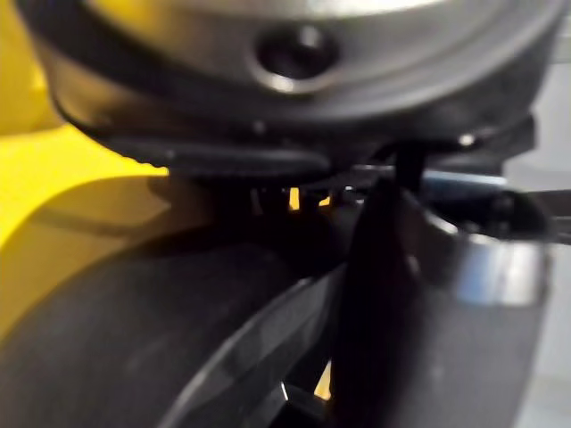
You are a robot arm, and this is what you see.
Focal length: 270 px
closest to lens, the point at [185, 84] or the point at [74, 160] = The point at [185, 84].
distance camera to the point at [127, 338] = 73 mm.
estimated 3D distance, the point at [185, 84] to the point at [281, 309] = 58 mm.
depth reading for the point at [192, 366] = 67 mm.
